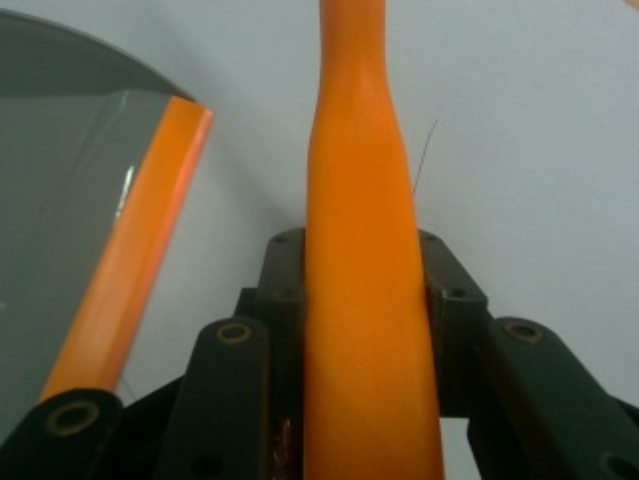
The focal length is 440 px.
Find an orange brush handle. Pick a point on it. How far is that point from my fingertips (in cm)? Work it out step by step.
Where the fingertips would meet: at (347, 264), depth ≈ 11.2 cm
Orange brush handle: at (370, 389), depth ≈ 7.2 cm
Forward = object depth - fingertip depth = 7.2 - 11.2 = -4.0 cm
Right of the fingertips ≈ 0.1 cm
Down from the fingertips ≈ 1.8 cm
Straight-line distance = √(forward² + right² + down²) = √((-4.0)² + 0.1² + 1.8²) = 4.4 cm
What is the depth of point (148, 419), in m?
0.07
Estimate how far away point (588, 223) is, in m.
0.17
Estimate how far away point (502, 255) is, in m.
0.16
